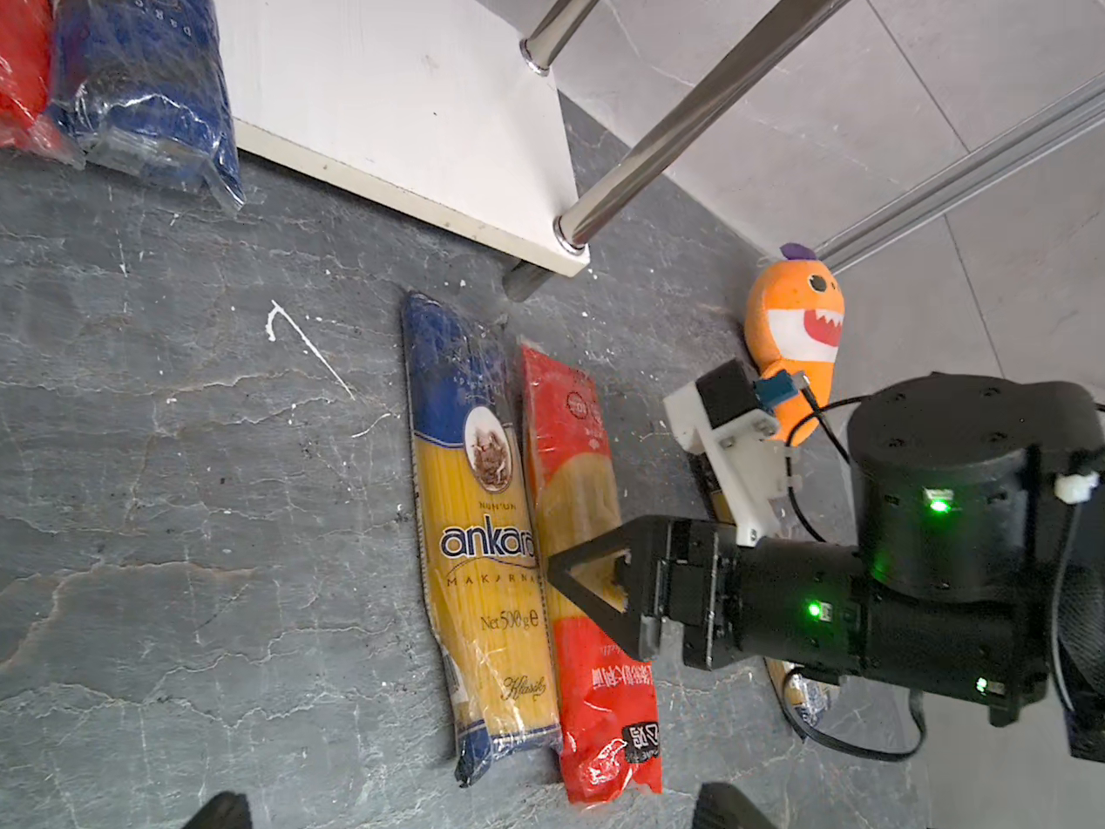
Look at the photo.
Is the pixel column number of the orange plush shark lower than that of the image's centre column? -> no
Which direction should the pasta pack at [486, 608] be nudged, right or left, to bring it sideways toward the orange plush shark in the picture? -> right
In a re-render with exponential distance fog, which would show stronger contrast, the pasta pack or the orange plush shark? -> the pasta pack
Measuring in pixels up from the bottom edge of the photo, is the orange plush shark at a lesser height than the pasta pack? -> no
